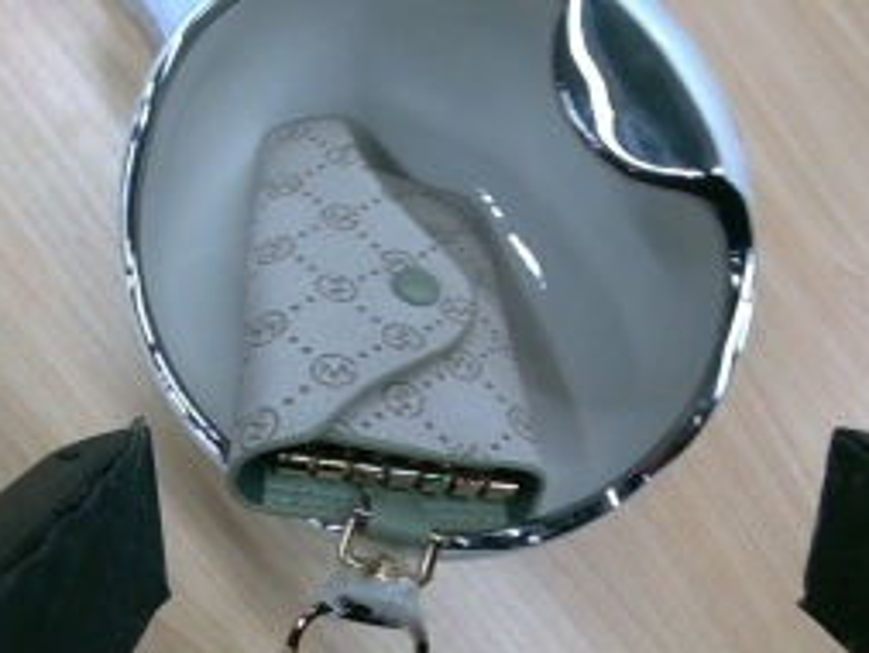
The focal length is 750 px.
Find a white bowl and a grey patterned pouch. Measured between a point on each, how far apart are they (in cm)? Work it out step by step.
White bowl: pixel (613, 97), depth ≈ 13.0 cm
Grey patterned pouch: pixel (382, 410), depth ≈ 14.2 cm
Offset in the image plane ≈ 6.8 cm
Depth offset = 14.2 − 13.0 = 1.2 cm
Distance = √(offset in the image plane² + depth offset²) = √(6.8² + 1.2²) = 6.9 cm
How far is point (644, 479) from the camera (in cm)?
15.0
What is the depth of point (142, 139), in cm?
14.3
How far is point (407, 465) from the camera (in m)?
0.144
